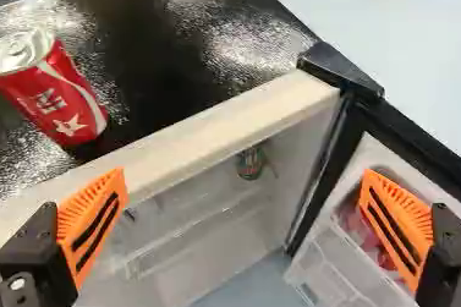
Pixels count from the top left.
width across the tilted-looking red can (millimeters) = 61
